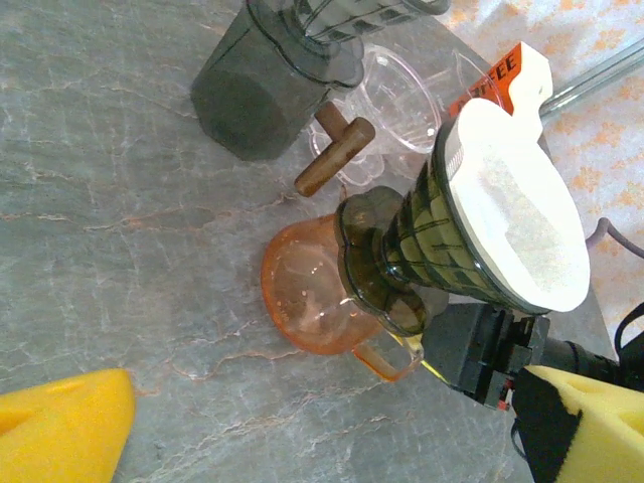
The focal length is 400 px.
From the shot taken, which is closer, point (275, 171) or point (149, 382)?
point (149, 382)

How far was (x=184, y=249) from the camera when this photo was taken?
0.863ft

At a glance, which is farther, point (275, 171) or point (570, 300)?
point (275, 171)

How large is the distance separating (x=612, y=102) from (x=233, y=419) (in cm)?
94.3

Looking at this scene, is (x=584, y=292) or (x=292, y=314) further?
(x=292, y=314)

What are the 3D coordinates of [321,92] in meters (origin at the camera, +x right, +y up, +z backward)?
(0.003, 0.099, -0.259)

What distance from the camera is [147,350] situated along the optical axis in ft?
0.748

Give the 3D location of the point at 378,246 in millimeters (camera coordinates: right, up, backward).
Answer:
(37, -2, -239)

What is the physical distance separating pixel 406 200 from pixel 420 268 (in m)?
0.036

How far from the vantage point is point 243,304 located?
27.5 centimetres

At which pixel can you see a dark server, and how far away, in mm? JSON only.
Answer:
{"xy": [263, 91], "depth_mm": 264}

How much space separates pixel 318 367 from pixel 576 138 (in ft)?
2.769

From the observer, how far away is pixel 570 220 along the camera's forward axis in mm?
196

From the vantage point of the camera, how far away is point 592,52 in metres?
0.781

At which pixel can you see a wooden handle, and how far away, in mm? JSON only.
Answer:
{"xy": [332, 155], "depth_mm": 289}

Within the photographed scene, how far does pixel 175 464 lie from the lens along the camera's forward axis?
0.217m

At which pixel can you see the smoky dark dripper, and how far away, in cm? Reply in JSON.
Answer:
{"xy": [433, 243], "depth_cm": 17.9}

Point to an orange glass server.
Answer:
(313, 292)

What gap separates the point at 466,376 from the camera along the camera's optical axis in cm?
24.3

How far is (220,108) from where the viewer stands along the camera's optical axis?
0.289 m

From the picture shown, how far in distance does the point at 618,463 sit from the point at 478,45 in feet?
2.780

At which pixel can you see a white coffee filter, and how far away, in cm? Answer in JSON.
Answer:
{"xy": [518, 215], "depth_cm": 17.9}
